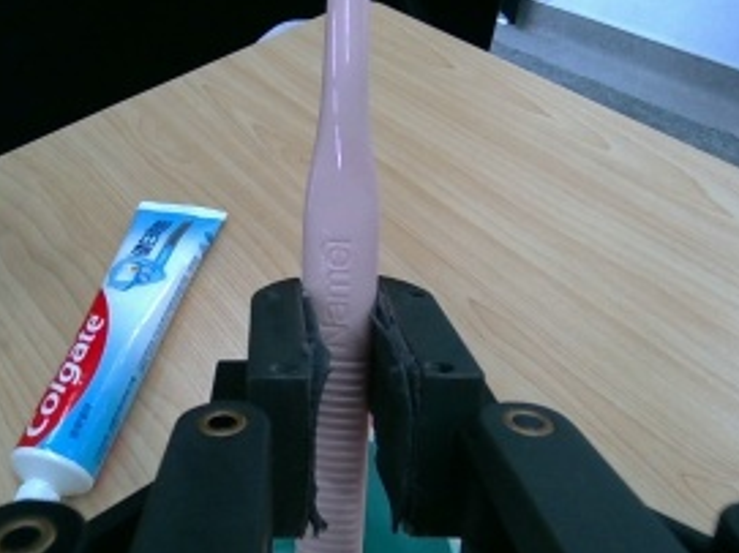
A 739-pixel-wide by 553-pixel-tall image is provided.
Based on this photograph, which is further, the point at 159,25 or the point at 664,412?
the point at 159,25

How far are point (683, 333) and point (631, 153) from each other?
0.15 meters

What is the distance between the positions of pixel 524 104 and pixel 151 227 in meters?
0.29

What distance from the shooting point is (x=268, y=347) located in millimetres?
82

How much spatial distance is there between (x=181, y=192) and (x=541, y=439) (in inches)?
14.22

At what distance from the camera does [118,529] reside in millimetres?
60

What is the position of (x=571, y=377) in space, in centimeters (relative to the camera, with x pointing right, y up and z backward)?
(9.8, -5.0, -30.7)

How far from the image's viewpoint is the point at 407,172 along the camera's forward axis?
40.9 centimetres

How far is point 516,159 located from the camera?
41.9 centimetres

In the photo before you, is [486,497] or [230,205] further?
[230,205]

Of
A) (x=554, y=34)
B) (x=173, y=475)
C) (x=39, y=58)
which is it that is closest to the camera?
(x=173, y=475)

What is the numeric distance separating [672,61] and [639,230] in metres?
1.39

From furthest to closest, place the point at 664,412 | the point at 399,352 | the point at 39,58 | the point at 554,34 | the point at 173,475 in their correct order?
the point at 554,34 → the point at 39,58 → the point at 664,412 → the point at 399,352 → the point at 173,475

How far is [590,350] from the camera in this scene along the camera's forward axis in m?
0.32

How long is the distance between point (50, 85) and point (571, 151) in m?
0.84

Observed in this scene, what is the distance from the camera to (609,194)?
397 millimetres

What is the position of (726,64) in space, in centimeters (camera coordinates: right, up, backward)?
(81.4, 49.0, -150.7)

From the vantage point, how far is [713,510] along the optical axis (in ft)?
0.88

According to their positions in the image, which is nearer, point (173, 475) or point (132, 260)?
point (173, 475)

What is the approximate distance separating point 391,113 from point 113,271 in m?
0.24

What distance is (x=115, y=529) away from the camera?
0.196 ft

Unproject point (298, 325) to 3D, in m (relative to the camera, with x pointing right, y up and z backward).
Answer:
(-0.011, -0.007, -0.088)

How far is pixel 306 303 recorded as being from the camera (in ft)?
0.32
